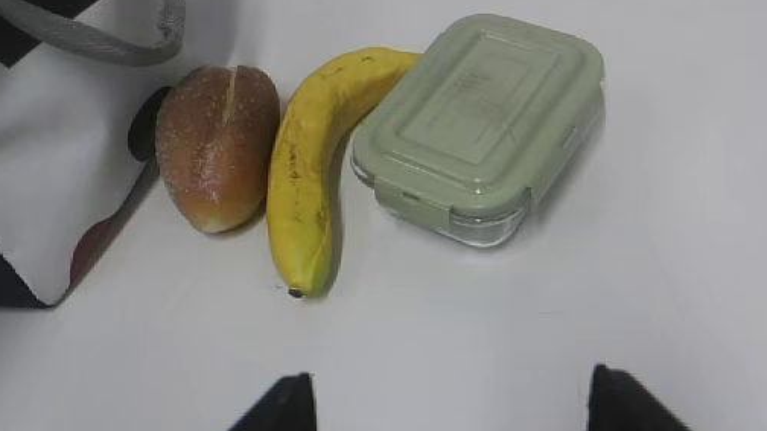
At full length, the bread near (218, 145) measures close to 4 inches.
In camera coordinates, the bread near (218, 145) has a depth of 16 inches.
